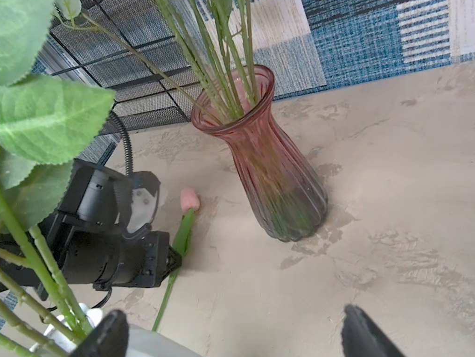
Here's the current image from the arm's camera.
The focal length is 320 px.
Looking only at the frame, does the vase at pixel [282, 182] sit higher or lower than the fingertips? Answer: higher
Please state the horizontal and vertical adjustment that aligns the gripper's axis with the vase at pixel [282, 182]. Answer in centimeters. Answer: right by 5.6 / down by 11.8
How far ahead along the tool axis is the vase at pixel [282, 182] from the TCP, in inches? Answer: 10.7
